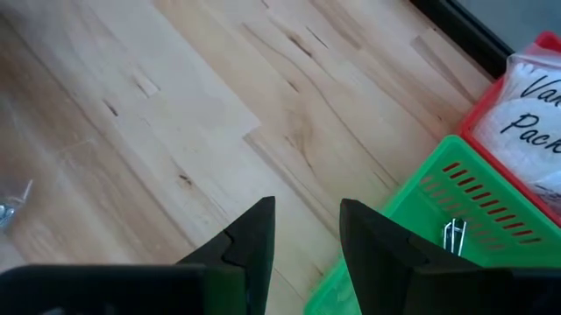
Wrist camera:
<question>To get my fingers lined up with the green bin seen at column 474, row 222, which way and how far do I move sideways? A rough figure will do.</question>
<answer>Close to 14 centimeters to the right.</answer>
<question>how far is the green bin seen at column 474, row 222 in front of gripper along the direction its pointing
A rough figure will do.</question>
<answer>I'd say 9 centimeters.</answer>
